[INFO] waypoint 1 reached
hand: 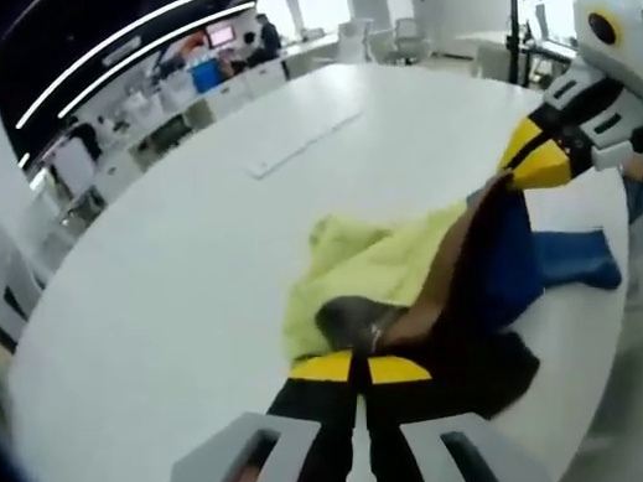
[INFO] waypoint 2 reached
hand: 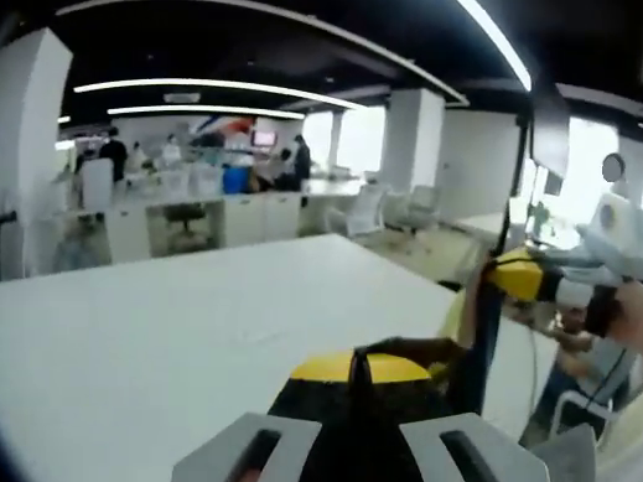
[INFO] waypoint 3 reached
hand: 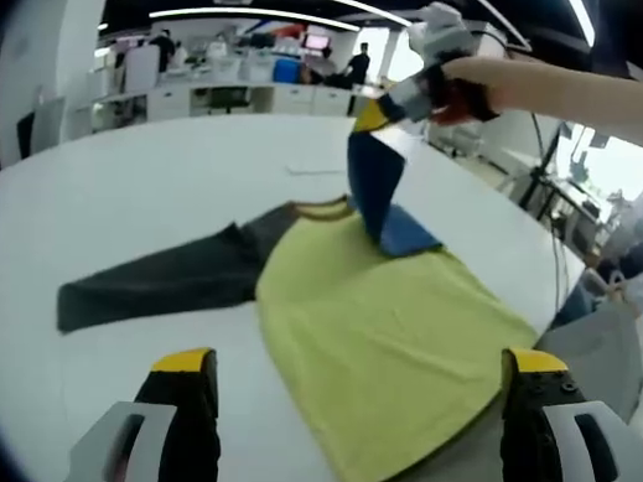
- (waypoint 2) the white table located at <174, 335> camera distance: 56.0 centimetres
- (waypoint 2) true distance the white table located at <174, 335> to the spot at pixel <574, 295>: 74.4 centimetres
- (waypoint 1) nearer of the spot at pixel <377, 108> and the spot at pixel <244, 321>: The spot at pixel <244, 321>
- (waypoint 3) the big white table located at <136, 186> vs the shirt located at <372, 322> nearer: The shirt
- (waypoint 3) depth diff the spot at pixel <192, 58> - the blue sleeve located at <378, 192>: 341.3 centimetres
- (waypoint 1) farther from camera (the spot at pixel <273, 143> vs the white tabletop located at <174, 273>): The spot at pixel <273, 143>
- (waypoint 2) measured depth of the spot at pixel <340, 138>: 645.8 centimetres
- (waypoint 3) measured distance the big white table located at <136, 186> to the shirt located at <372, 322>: 54.8 centimetres
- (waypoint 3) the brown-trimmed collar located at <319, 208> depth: 49.0 centimetres
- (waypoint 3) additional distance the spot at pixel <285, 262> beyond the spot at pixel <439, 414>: 14.9 centimetres
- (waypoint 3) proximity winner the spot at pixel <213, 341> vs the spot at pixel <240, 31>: The spot at pixel <213, 341>
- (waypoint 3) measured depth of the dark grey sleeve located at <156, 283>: 29.6 centimetres
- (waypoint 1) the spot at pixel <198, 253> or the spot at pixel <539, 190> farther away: The spot at pixel <198, 253>
